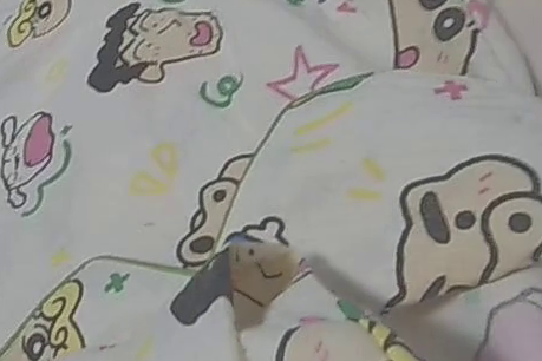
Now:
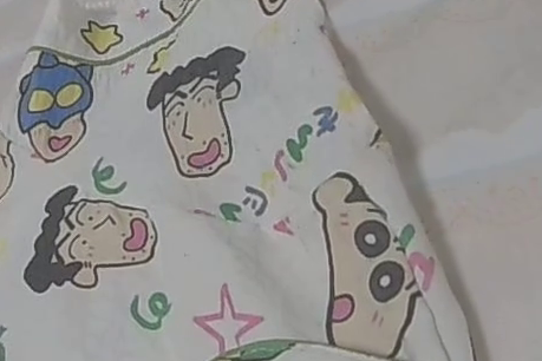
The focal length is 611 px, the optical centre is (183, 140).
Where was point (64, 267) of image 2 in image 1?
[129, 68]
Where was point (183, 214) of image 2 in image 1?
[251, 1]
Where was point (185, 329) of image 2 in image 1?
[257, 98]
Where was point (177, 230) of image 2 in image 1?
[245, 18]
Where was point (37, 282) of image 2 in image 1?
[101, 84]
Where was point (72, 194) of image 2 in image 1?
[135, 8]
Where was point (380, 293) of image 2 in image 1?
[444, 34]
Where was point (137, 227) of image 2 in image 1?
[202, 28]
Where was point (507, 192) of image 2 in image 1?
out of view
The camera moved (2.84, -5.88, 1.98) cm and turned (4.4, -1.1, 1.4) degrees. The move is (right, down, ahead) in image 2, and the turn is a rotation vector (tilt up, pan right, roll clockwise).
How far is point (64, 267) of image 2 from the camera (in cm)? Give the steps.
Match in image 1: (129, 68)
Lens distortion: small
Corrected for the turn = (129, 68) rotated by (-4.4, 1.1, -1.4) degrees = (140, 116)
Parallax in y = 116 - 267 = -151 px
Pixels from centre = 116 - 140 = -24 px
Depth = (focal length · move down - pixels from centre · move ahead) / parallax = (611 · (-5.88) - (-24) · 1.98) / (-151) = (-3592.68 - (-47.52)) / (-151) = -3545.16 / (-151) = 23.5 cm
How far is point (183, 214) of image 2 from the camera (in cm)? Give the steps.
Match in image 1: (251, 1)
Lens distortion: small
Corrected for the turn = (251, 1) rotated by (-4.4, 1.1, -1.4) degrees = (259, 48)
Parallax in y = 48 - 214 = -166 px
Pixels from centre = 48 - 140 = -92 px
Depth = (focal length · move down - pixels from centre · move ahead) / parallax = (611 · (-5.88) - (-92) · 1.98) / (-166) = (-3592.68 - (-182.16)) / (-166) = -3410.52 / (-166) = 20.5 cm
